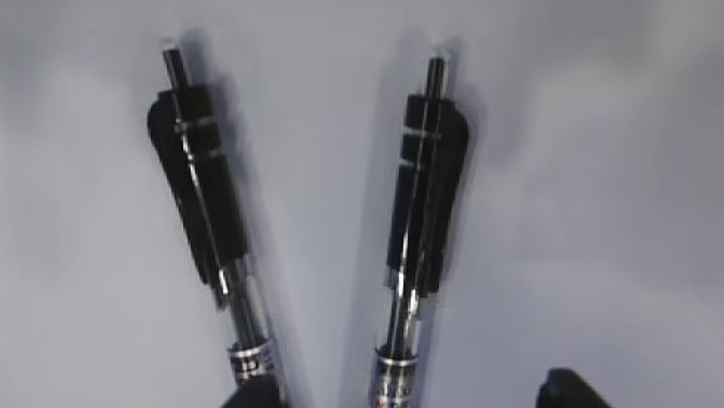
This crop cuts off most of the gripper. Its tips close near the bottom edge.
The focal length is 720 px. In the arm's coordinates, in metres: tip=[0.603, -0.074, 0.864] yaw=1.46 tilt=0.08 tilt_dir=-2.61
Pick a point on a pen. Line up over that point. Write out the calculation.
Pen: pixel (435, 139)
Where the gripper would land: (410, 254)
Offset right in the picture ≈ 0.006 m
Offset up in the picture ≈ 0.028 m
Picture right, in the arm's axes = (cos(yaw), sin(yaw)) = (cos(1.46), sin(1.46)) = (0.111, 0.994)
Picture up, in the arm's axes = (-sin(yaw), cos(yaw)) = (-0.994, 0.111)
Move = offset right · picture right + offset up · picture up = 0.006 · (0.111, 0.994) + 0.028 · (-0.994, 0.111) = (-0.027, 0.009) m
New position = tip + move = (0.603, -0.074) + (-0.027, 0.009) = (0.576, -0.065) m
Length of the move = √((-0.027)² + 0.009²) = 0.028 m
Already lined up (within 0.02 m)? 0.028 ≥ 0.02, so no
